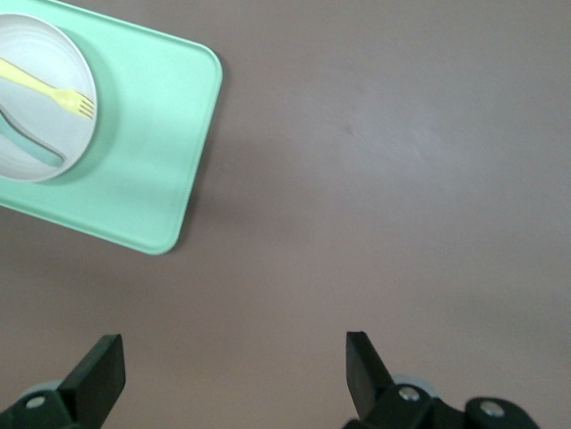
(1) distance gripper fingertips→the fork seen at (x=72, y=101)? (in inches)
Solution: 16.4
(2) How far ahead of your fingertips is the tray seen at (x=124, y=194), counting only the way the gripper faces? (in inches)
Solution: 12.9
(3) Tell me the horizontal and vertical moves to align the end effector with the tray seen at (x=124, y=194). (in inches) Positive means right and down.
Solution: (-6.3, -1.2)
